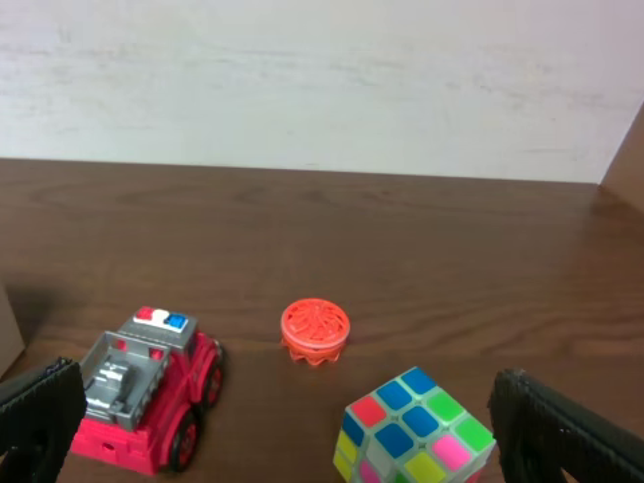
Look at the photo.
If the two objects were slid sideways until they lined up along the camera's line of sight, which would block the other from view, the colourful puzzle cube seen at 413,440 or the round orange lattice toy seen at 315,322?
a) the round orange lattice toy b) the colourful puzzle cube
b)
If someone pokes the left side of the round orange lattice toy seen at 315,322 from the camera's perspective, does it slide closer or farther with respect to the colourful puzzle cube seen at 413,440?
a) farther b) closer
b)
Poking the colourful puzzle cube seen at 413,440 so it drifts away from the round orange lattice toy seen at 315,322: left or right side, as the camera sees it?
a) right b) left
b)
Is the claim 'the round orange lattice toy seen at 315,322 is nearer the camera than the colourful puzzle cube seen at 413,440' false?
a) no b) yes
b)
